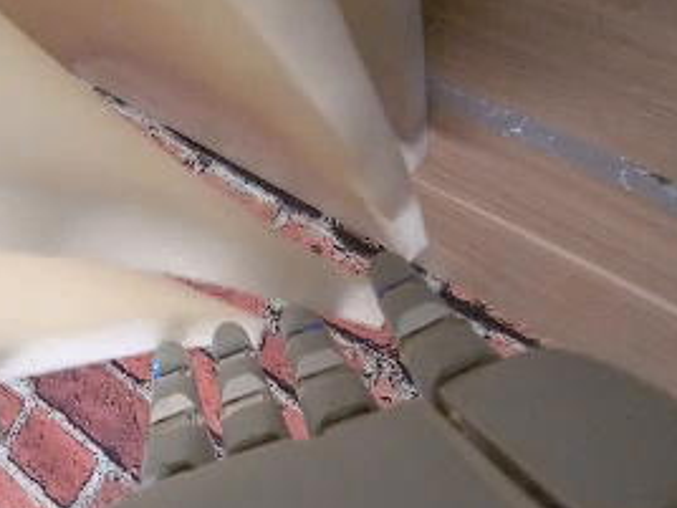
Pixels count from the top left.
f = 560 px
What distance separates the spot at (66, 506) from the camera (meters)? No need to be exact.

About 0.47 meters from the camera.

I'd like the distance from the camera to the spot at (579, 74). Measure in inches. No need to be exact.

About 8 inches from the camera.

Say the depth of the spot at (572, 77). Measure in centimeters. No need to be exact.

I'd say 22 centimeters.

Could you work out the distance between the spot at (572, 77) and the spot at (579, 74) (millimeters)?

3 millimeters or so.

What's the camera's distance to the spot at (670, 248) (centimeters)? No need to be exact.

Estimated at 29 centimeters.

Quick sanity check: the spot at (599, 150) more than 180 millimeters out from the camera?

yes

